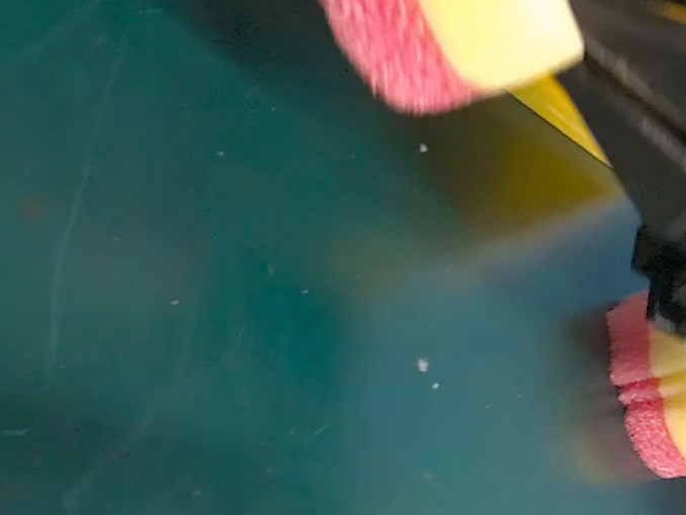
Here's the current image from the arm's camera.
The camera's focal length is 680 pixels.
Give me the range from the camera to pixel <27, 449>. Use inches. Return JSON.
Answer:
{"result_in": 5}
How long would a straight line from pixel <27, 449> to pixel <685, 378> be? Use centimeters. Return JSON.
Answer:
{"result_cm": 33}
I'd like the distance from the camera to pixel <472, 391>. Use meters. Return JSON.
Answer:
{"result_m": 0.26}
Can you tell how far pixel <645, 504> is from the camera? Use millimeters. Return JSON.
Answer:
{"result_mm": 360}
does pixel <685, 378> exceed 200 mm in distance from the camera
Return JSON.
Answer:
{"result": true}
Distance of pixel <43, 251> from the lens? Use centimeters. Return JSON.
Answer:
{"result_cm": 15}
